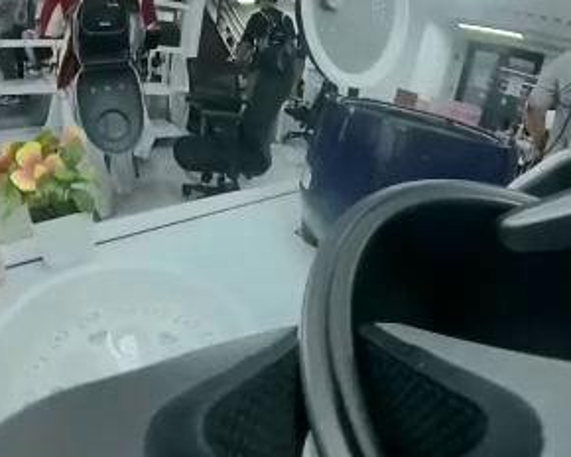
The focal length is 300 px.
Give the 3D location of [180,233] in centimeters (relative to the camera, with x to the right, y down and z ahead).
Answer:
(-14.7, 0.9, 41.5)

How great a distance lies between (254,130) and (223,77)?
100.1 centimetres

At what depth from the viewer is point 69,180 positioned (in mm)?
289

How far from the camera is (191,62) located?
86.81 inches

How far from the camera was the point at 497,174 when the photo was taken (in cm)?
27.1

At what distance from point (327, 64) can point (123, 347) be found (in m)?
0.42

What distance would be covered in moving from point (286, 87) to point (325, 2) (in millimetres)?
1379

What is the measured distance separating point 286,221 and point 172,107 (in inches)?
129.71

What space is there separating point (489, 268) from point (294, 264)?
10.33 inches

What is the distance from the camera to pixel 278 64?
5.108 feet

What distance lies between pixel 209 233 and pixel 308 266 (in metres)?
0.15

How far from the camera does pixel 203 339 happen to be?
27.7 cm

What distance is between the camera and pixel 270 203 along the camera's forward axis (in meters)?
0.53

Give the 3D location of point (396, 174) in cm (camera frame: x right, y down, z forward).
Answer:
(11.3, -5.4, 28.4)

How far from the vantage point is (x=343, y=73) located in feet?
1.35

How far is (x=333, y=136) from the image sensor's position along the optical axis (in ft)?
1.05

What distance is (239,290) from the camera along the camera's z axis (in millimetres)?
339

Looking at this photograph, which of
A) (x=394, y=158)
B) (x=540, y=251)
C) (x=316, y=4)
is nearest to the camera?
(x=540, y=251)

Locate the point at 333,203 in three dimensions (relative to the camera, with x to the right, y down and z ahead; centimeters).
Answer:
(5.4, -2.8, 33.3)

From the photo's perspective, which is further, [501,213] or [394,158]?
[394,158]

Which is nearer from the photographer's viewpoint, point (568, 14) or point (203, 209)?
point (203, 209)

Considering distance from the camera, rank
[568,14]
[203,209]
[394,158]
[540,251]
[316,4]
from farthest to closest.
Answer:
[568,14] > [203,209] > [316,4] > [394,158] > [540,251]
